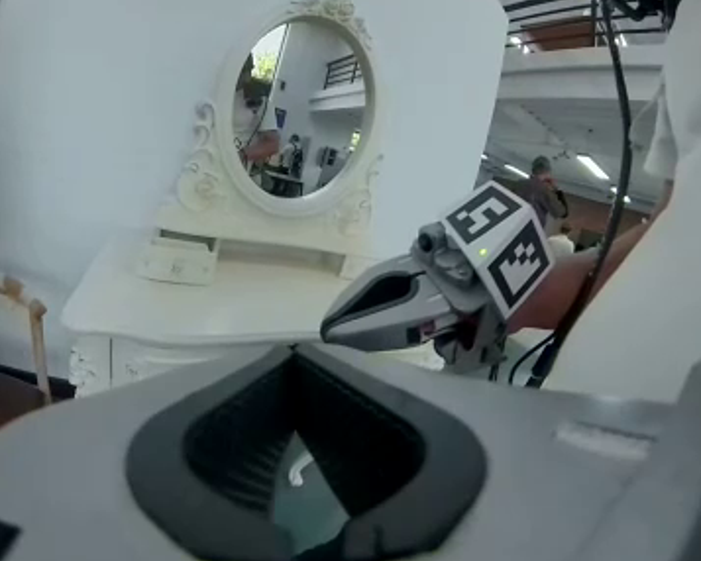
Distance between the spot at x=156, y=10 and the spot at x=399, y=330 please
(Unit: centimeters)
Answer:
93.4cm
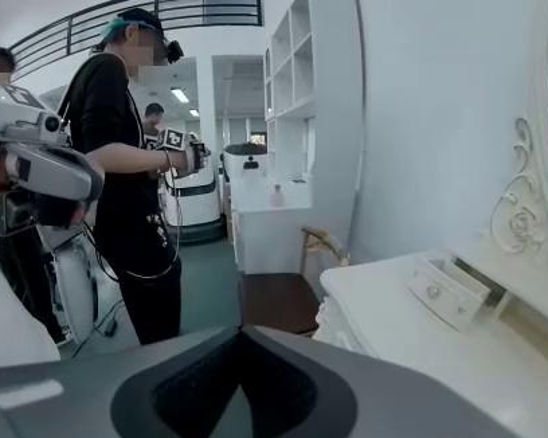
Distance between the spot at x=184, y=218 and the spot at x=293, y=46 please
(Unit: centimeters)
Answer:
191.7cm
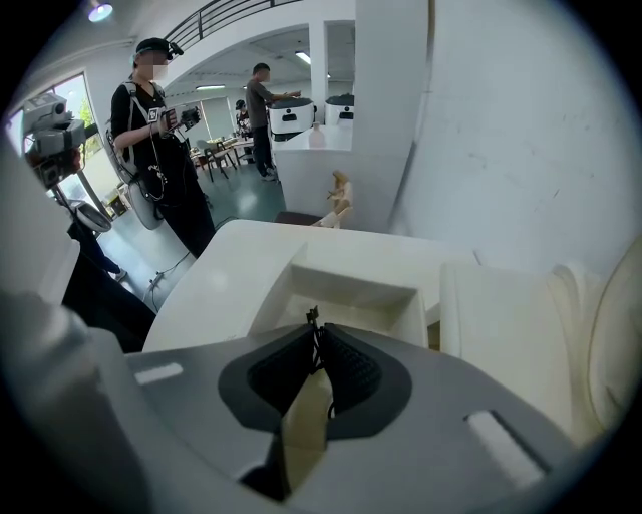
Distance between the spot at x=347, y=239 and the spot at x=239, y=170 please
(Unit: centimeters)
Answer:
345.3cm
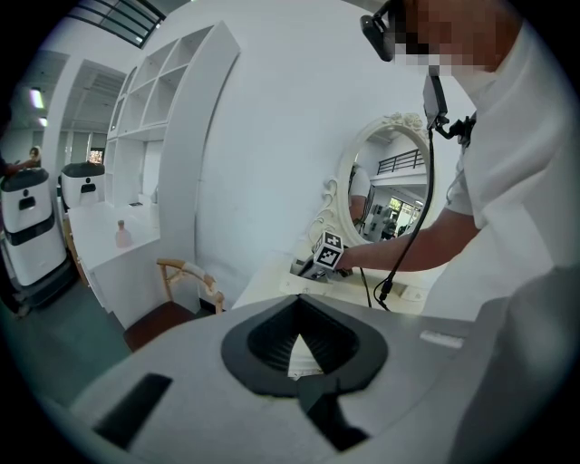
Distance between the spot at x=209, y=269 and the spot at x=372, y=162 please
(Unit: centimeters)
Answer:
116.2cm
